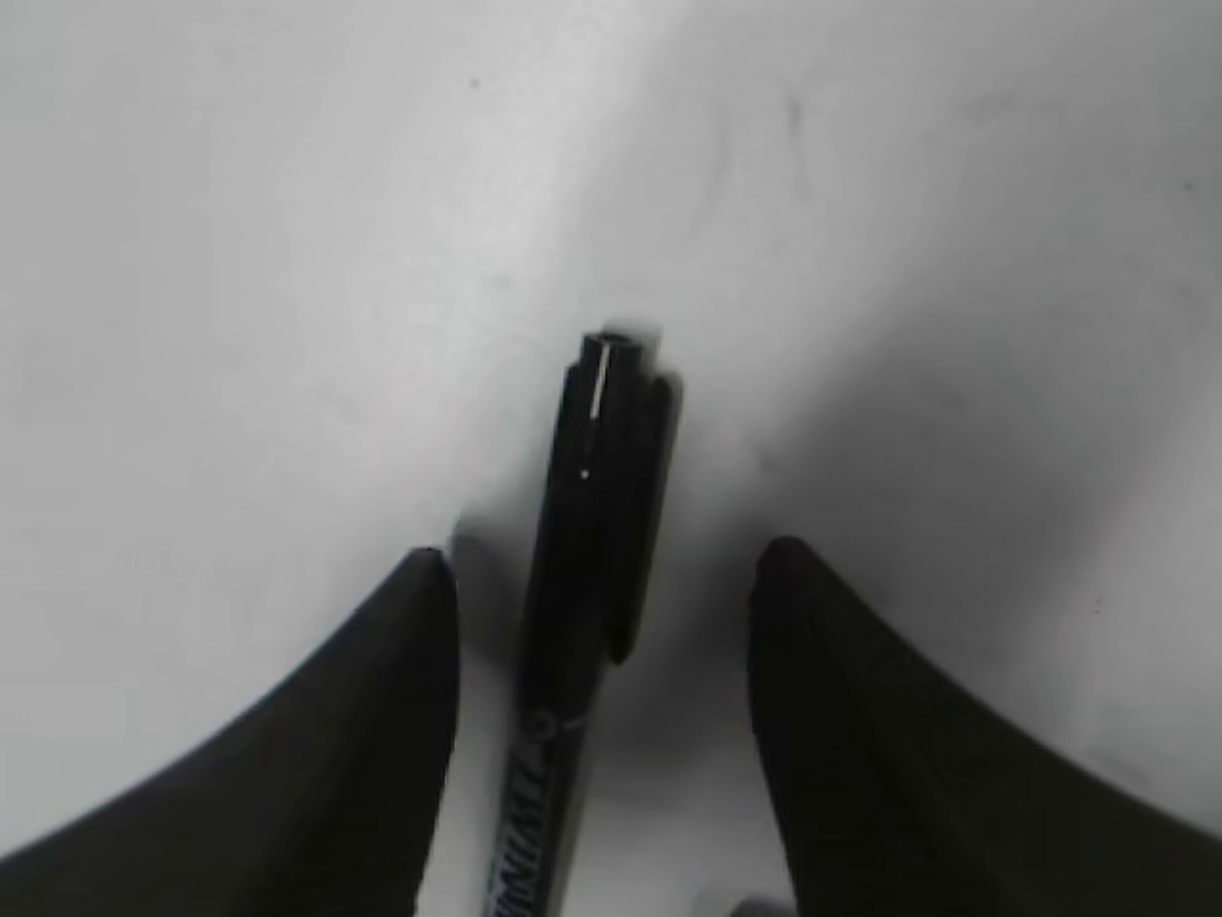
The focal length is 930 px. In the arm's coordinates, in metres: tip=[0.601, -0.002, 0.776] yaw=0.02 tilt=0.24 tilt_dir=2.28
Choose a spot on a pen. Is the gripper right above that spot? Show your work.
Pen: at (608, 480)
Spot straight below the gripper: (605, 621)
Gap right in the image ≈ 0.001 m
Gap up in the image ≈ 0.023 m
Image right, in the arm's axes = (cos(yaw), sin(yaw)) = (cos(0.02), sin(0.02)) = (1.000, 0.020)
Image up, in the arm's axes = (-sin(yaw), cos(yaw)) = (-0.020, 1.000)
Move = gap right × image right + gap up × image up = 0.001 × (1.000, 0.020) + 0.023 × (-0.020, 1.000) = (0.001, 0.023) m
Goal = tip + move = (0.601, -0.002) + (0.001, 0.023) = (0.602, 0.021) m
Distance to move = √(0.001² + 0.023²) = 0.023 m
Lined up (within 0.02 m)? 0.023 ≥ 0.02, so no
